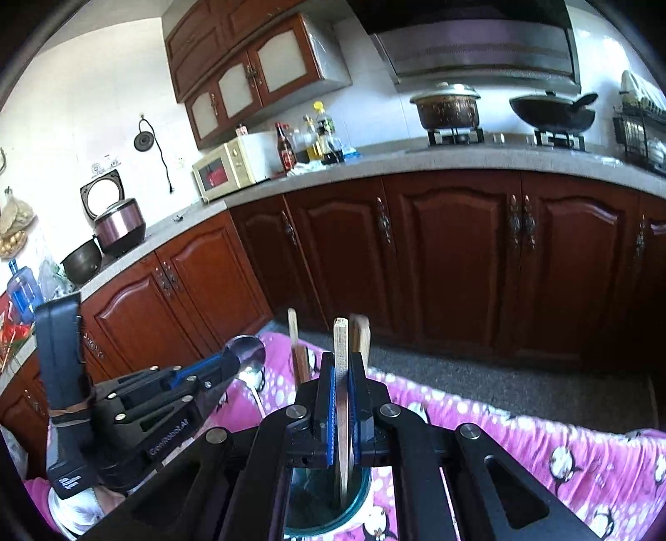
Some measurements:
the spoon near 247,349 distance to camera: 20cm
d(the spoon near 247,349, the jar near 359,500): 15cm
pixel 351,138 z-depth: 117cm
